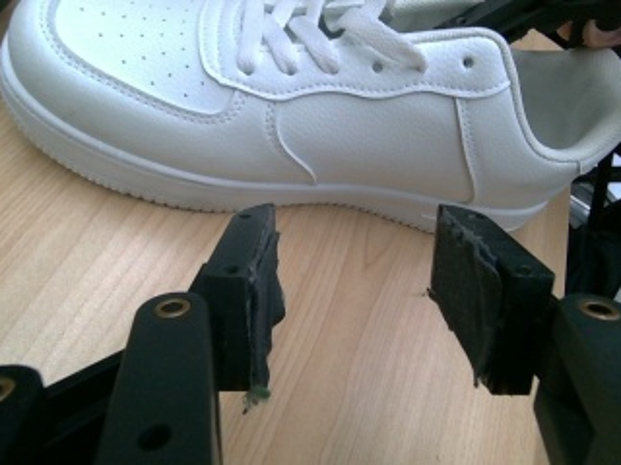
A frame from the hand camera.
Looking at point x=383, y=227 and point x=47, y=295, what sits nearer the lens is point x=47, y=295.
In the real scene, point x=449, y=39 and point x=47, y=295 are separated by 18.0cm, point to point.
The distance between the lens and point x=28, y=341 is 15.4cm.
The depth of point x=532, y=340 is 7.8cm.
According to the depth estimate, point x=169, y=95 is 15.7cm from the camera.
